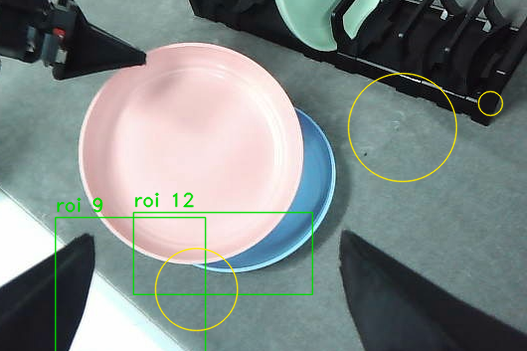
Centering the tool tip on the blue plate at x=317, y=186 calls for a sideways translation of 3.9 inches right.
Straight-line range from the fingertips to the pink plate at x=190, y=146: 11.9 inches.
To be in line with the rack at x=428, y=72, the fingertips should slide 8.6 inches right.
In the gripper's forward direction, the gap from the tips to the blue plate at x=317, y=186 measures 11.4 inches.
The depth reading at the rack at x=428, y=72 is 18.3 inches.
